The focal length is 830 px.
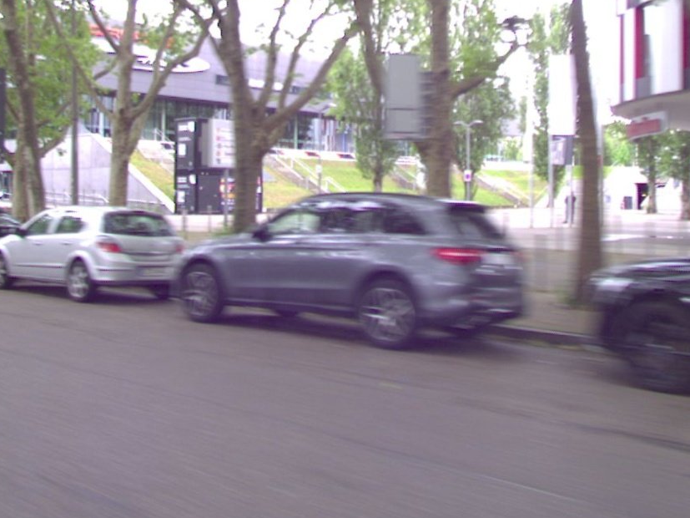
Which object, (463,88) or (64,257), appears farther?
(463,88)

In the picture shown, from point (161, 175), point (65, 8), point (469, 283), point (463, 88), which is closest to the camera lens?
point (469, 283)

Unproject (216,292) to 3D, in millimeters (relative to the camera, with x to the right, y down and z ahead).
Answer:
(-1590, 388, 10317)

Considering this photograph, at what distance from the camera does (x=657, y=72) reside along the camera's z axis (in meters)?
26.0

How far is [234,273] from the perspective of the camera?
1021 centimetres

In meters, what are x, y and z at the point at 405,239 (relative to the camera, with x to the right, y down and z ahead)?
(0.62, -0.21, 8.71)

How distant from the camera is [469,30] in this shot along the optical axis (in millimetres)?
73728

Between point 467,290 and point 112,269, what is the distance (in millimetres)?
5932

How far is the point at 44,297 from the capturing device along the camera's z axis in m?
12.8

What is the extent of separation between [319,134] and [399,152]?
866 cm

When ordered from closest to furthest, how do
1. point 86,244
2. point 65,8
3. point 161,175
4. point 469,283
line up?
point 469,283, point 86,244, point 65,8, point 161,175

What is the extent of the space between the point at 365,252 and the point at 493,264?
1.37 metres

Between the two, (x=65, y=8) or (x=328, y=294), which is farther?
(x=65, y=8)

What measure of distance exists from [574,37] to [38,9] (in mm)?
28815

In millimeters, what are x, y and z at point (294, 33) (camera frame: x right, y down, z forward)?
(-1622, -7017, 26209)

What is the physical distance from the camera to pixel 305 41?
2683 cm

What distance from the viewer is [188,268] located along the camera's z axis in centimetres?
1072

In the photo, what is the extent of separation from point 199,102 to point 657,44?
55890mm

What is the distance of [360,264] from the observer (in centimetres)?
898

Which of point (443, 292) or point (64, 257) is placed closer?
point (443, 292)

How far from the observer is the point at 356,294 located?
9.04 meters

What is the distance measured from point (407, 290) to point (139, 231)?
5417 mm

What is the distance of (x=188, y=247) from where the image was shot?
1074 centimetres
